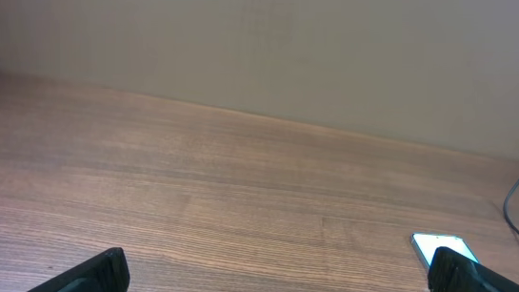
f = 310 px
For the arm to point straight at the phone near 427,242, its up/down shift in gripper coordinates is 0.189 meters down.
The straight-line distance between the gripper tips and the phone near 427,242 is 0.339 meters.
